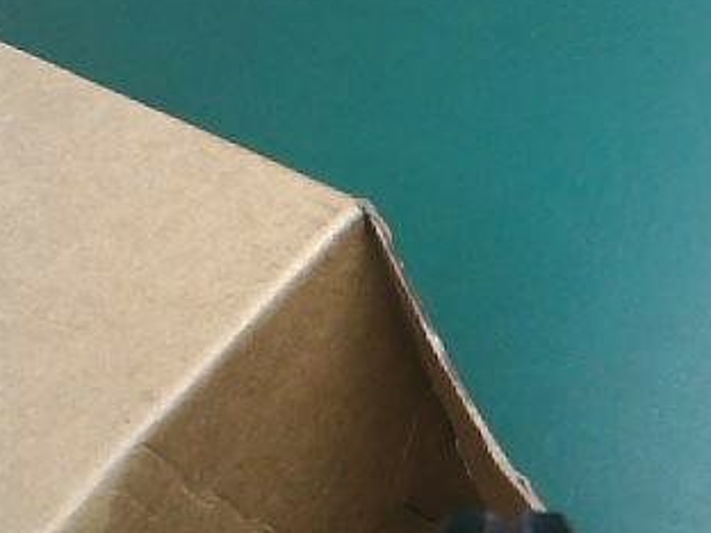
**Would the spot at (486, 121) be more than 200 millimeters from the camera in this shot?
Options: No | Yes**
Yes

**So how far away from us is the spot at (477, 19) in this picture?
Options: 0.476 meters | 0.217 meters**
0.476 meters

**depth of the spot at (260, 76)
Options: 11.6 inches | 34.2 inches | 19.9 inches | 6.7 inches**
19.9 inches

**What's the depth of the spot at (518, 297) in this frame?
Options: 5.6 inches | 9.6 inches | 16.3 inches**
16.3 inches

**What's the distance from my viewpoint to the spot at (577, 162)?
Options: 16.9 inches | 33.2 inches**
16.9 inches

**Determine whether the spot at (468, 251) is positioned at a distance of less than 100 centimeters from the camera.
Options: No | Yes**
Yes

